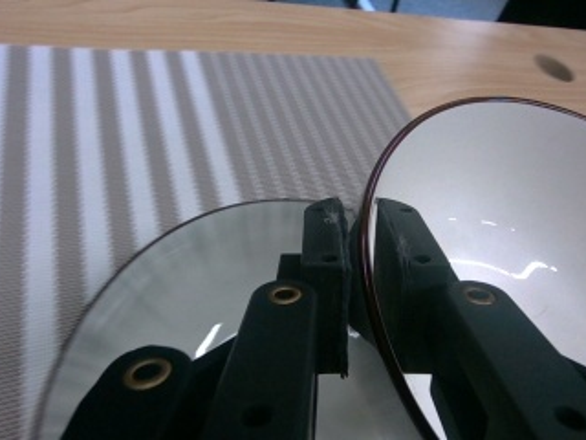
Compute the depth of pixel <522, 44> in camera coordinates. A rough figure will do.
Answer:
Approx. 439 mm.
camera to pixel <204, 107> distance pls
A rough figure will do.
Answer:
Approx. 264 mm.
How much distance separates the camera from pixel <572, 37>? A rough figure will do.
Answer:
Approx. 486 mm.
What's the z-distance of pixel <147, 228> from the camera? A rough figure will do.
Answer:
Approx. 205 mm.
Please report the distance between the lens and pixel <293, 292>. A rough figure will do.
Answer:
Approx. 73 mm.
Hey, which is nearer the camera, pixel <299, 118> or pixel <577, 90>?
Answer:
Pixel <299, 118>.
